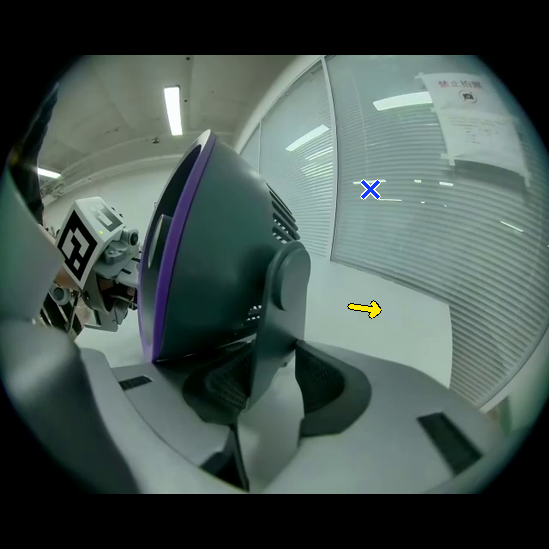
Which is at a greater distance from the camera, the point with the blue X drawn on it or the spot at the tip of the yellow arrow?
The point with the blue X drawn on it.
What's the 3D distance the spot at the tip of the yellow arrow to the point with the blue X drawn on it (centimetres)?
~54.6 centimetres.
